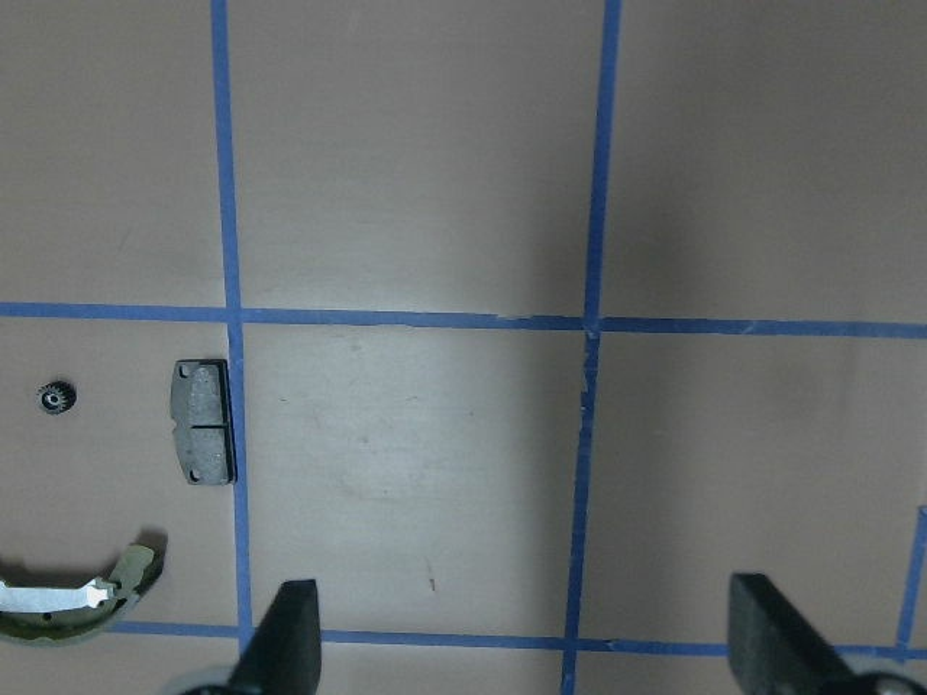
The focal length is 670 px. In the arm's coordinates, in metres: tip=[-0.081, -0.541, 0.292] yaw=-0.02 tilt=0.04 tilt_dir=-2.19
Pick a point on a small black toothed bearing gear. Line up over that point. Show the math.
Small black toothed bearing gear: pixel (55, 397)
Spot straight below the gripper: (498, 371)
Offset right in the image ≈ -0.302 m
Offset up in the image ≈ -0.010 m
Image right, in the arm's axes = (cos(yaw), sin(yaw)) = (cos(-0.02), sin(-0.02)) = (1.000, -0.020)
Image up, in the arm's axes = (-sin(yaw), cos(yaw)) = (0.020, 1.000)
Move = offset right × image right + offset up × image up = -0.302 × (1.000, -0.020) + (-0.010) × (0.020, 1.000) = (-0.302, -0.004) m
Target = tip + move = (-0.081, -0.541) + (-0.302, -0.004) = (-0.383, -0.545) m
Distance to move = √((-0.302)² + (-0.004)²) = 0.302 m
Lined up to begin with (within 0.02 m)? 0.302 ≥ 0.02, so no
